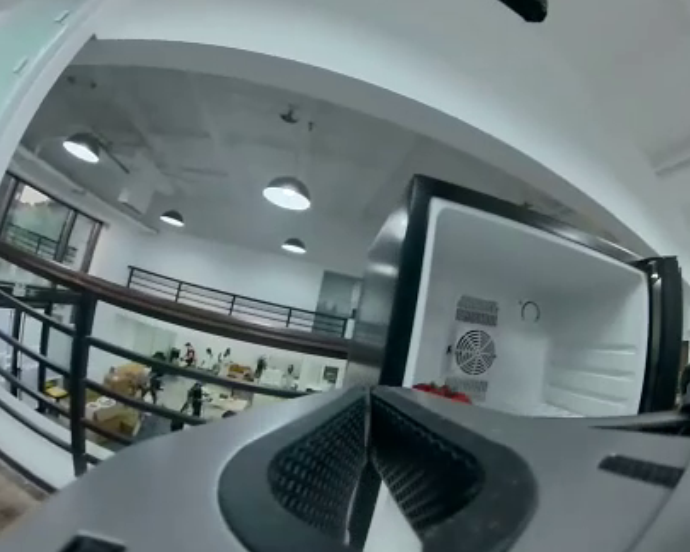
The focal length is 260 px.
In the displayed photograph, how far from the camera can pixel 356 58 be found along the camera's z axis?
3.279ft

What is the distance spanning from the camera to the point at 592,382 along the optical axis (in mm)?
293

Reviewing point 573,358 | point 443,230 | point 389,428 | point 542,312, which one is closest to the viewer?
point 389,428

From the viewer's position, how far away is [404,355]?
20.9 cm

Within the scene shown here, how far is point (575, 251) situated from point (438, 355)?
0.866 ft

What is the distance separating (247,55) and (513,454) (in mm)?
1435

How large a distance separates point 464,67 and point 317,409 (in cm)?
181.4

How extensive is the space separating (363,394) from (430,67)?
1.60 metres

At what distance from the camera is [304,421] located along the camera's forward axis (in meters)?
0.08

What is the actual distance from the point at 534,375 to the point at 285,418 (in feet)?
1.71

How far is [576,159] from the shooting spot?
127.8 centimetres

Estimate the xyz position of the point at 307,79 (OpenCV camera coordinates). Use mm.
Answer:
(-189, -914, 1014)

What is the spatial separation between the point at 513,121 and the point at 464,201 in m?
1.51

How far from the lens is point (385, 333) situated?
8.44 inches

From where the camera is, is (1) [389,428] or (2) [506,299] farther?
(2) [506,299]

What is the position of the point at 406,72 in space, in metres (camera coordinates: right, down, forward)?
(0.293, -1.018, 1.047)

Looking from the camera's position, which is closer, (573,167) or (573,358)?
(573,358)

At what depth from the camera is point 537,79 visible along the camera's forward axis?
133.3 centimetres

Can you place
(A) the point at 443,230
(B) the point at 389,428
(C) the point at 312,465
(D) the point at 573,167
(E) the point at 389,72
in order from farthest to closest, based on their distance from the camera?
(D) the point at 573,167 > (E) the point at 389,72 > (A) the point at 443,230 > (B) the point at 389,428 > (C) the point at 312,465

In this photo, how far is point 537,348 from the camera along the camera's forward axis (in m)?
0.41

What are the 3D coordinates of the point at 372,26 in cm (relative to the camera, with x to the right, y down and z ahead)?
(12.7, -139.1, 107.0)

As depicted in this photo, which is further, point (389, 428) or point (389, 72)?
point (389, 72)

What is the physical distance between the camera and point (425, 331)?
41.5 centimetres
